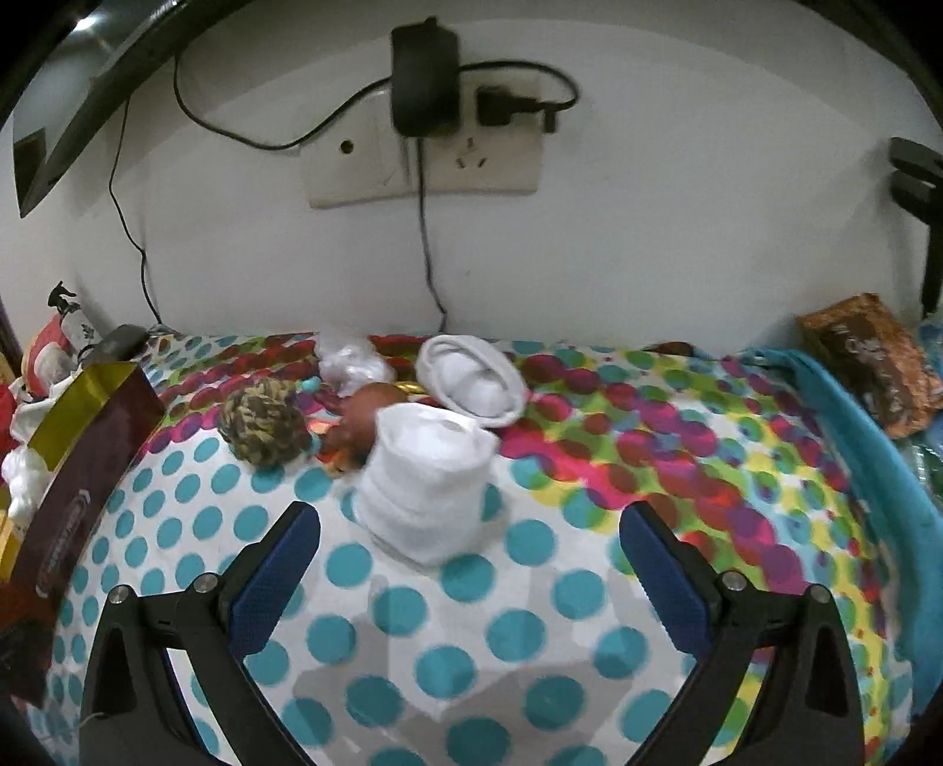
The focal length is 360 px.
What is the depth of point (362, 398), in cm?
18.4
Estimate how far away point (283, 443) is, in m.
0.182
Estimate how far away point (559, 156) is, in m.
0.186
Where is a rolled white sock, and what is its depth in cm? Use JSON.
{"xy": [425, 482], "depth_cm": 11.9}
